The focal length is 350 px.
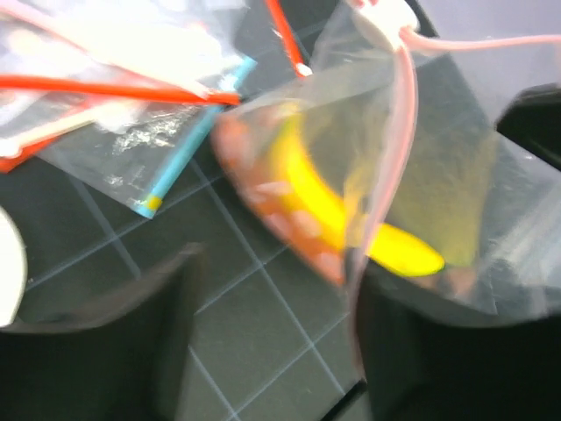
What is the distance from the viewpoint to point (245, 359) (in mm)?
361

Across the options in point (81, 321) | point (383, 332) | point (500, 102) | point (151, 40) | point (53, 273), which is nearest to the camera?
point (81, 321)

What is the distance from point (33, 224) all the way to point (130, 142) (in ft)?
0.383

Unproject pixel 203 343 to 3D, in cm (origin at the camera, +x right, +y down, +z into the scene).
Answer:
(-7.9, 13.3, 34.9)

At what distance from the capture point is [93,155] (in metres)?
0.339

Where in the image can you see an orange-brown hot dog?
(262, 197)

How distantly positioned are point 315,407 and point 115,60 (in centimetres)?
43.0

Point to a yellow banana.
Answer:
(326, 208)

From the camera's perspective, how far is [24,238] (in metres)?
0.310

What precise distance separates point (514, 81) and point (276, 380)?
57.6 centimetres

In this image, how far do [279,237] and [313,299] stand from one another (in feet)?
0.270

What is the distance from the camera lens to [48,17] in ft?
1.118

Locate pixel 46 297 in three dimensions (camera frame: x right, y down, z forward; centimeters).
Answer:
(-21.3, 7.7, 30.8)

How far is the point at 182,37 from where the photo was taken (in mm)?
387

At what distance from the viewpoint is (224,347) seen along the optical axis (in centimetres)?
35.6

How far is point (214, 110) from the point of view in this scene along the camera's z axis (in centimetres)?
38.7

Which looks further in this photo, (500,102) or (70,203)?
(500,102)

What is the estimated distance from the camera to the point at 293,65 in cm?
43.6

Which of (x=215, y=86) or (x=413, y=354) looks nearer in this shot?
(x=413, y=354)
